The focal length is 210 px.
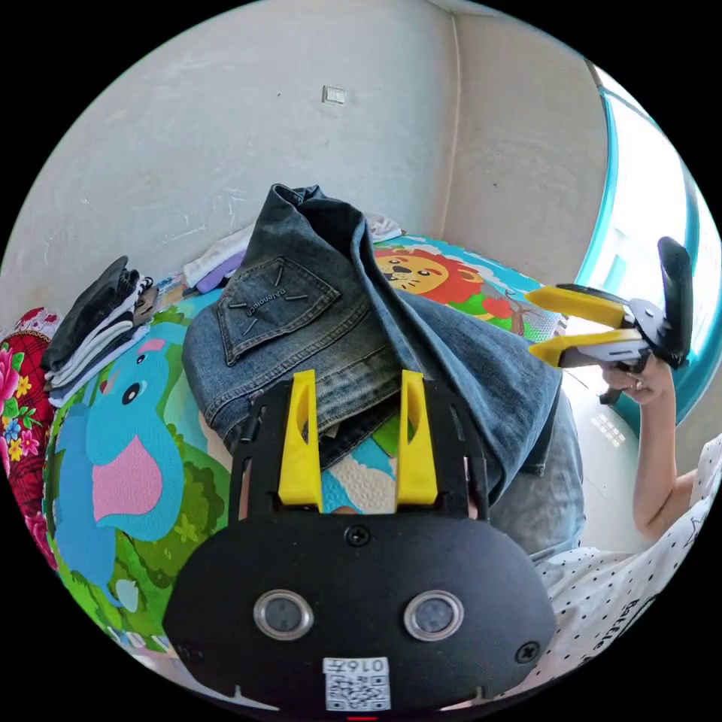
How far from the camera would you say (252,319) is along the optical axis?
0.958 feet

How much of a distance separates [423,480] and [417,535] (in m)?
0.021

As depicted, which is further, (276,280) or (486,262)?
(486,262)

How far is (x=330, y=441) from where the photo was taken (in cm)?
21.1

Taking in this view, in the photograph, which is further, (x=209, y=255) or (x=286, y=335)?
(x=209, y=255)

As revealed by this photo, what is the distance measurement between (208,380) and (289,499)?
9.13 inches

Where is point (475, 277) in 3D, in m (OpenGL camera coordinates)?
(0.345, 0.283, -0.569)

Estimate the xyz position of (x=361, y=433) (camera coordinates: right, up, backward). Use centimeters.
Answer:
(-0.3, -6.8, -22.0)

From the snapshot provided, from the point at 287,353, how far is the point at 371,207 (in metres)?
1.256

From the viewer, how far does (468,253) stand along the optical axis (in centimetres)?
76.1

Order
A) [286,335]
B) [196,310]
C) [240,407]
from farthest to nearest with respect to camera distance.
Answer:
1. [196,310]
2. [286,335]
3. [240,407]

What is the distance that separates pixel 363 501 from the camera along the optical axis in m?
0.183

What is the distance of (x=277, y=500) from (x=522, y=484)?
481 millimetres

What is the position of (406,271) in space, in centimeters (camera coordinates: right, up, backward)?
(12.2, 27.8, -56.8)

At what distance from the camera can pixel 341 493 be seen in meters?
0.189

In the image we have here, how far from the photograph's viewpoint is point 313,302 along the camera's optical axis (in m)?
0.287

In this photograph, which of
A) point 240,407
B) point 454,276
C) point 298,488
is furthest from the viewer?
point 454,276

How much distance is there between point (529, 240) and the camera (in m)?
1.135

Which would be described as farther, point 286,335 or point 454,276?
point 454,276

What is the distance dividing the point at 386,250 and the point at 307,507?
0.826 metres

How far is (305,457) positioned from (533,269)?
77.12 inches

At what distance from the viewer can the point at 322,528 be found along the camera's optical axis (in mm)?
47

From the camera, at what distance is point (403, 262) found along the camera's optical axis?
621 millimetres
